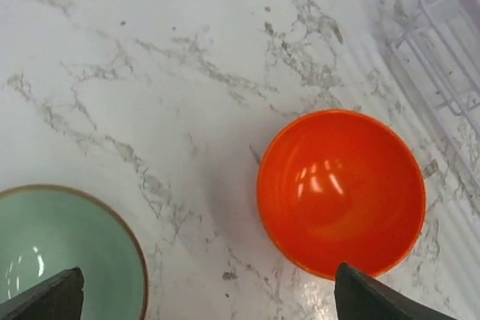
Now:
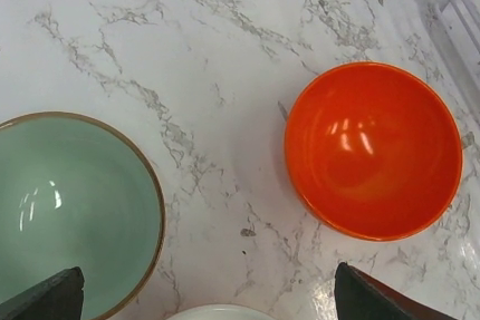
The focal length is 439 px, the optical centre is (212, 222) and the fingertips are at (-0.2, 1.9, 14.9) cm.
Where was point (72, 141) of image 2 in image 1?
[52, 210]
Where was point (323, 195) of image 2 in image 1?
[298, 236]
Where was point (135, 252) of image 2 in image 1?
[122, 311]
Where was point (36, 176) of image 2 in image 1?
[20, 244]
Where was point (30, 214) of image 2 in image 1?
[17, 282]
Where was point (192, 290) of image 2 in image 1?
out of view
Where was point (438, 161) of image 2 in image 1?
[403, 198]
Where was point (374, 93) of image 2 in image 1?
[339, 137]
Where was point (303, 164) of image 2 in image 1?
[277, 207]
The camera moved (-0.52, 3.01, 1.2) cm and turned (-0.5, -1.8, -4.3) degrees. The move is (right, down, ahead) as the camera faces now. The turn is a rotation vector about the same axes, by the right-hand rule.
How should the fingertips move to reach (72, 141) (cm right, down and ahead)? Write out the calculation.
In image 1: (52, 210)
Lens distortion: small
Corrected for the turn = (52, 210) rotated by (0.5, 1.8, 4.3) degrees = (69, 195)
Disparity in y = 195 - 141 = 54 px
Pixels from centre = 195 - 222 = -27 px
Depth = (focal length · move down - pixels from centre · move ahead) / disparity = (439 · 3.01 - (-27) · 1.2) / 54 = (1321.39 - (-32.4)) / 54 = 1353.79 / 54 = 25.1 cm
Right of the camera ≈ -8.1 cm
Down from the camera ≈ -4.7 cm
Offset = (right, down, depth) - fingertips = (-8.1, -4.7, 25.1) - (-0.2, 1.9, 14.9) = (-7.9, -6.6, 10.2) cm
Between the fingers? no
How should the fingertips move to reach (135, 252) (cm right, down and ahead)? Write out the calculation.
In image 1: (122, 311)
Lens distortion: small
Corrected for the turn = (122, 311) rotated by (0.5, 1.8, 4.3) degrees = (130, 300)
Disparity in y = 300 - 252 = 48 px
Pixels from centre = 300 - 222 = 78 px
Depth = (focal length · move down - pixels from centre · move ahead) / disparity = (439 · 3.01 - 78 · 1.2) / 48 = (1321.39 - 93.6) / 48 = 1227.79 / 48 = 25.6 cm
Right of the camera = (x - centre x) · depth / focal length = (135 - 212) · 25.6 / 439 = -4.5 cm
Down from the camera = (y - centre y) · depth / focal length = (252 - 222) · 25.6 / 439 = 1.7 cm
Offset = (right, down, depth) - fingertips = (-4.5, 1.7, 25.6) - (-0.2, 1.9, 14.9) = (-4.3, -0.2, 10.7) cm
Between the fingers? no
